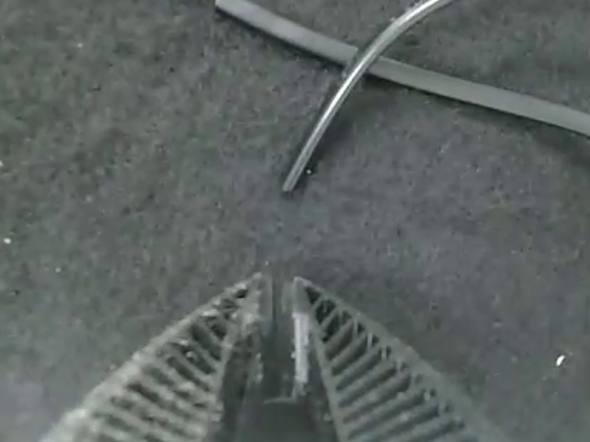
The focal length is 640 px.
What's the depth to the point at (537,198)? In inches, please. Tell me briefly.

The range from the camera to the point at (537,198) is 6.0 inches.

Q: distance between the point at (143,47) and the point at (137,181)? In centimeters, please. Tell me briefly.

The estimated distance from the point at (137,181) to the point at (143,47) is 2.9 centimeters.

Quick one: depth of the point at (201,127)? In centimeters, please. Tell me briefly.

From where the picture was taken, the point at (201,127) is about 14.3 centimeters away.

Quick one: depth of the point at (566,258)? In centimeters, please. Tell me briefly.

The depth of the point at (566,258) is 15.2 centimeters.

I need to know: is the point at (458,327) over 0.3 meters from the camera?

No

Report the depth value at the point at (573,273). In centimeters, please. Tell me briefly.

The point at (573,273) is at a depth of 15.2 centimeters.

